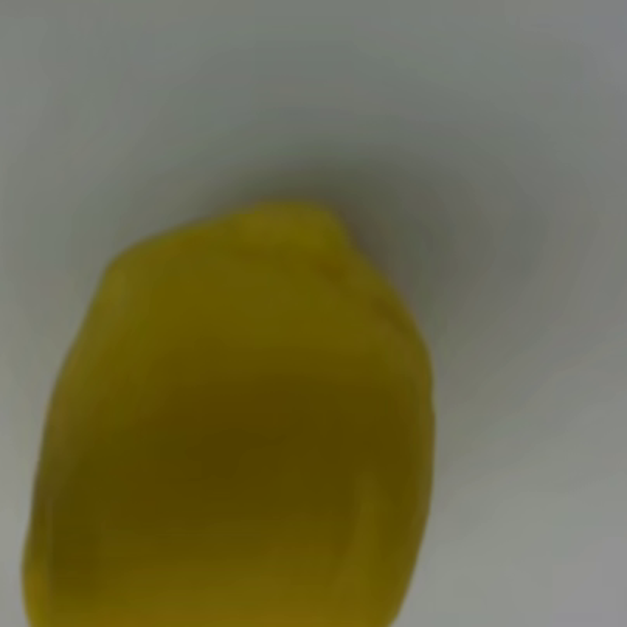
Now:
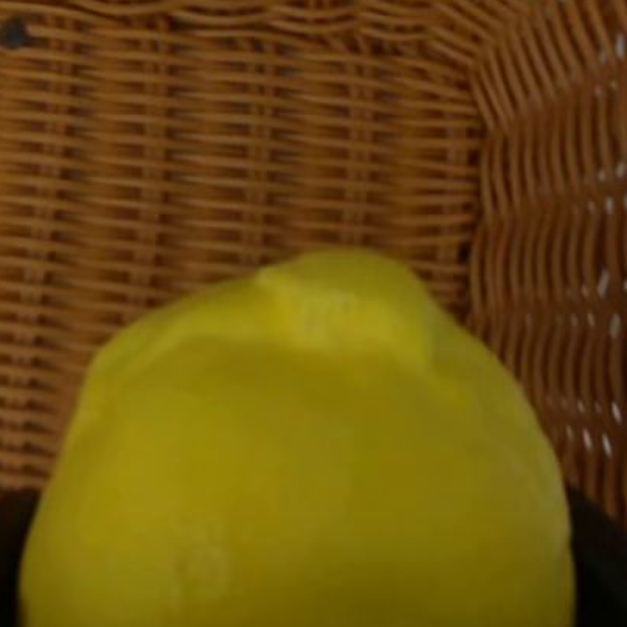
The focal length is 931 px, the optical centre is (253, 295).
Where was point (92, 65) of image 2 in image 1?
out of view
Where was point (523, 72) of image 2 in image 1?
out of view
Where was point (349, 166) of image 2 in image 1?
out of view
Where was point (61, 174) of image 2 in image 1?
out of view
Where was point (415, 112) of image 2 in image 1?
out of view
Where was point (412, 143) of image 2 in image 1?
out of view
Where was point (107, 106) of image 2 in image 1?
out of view
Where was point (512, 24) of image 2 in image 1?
out of view
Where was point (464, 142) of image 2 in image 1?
out of view
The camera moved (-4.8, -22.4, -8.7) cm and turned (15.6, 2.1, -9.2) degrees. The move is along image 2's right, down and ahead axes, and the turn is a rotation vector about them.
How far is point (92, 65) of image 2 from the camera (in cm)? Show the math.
In image 1: out of view, so can't triangulate
Estimated depth ≈ 23.0 cm
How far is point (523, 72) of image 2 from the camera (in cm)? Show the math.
In image 1: out of view, so can't triangulate
Estimated depth ≈ 21.7 cm
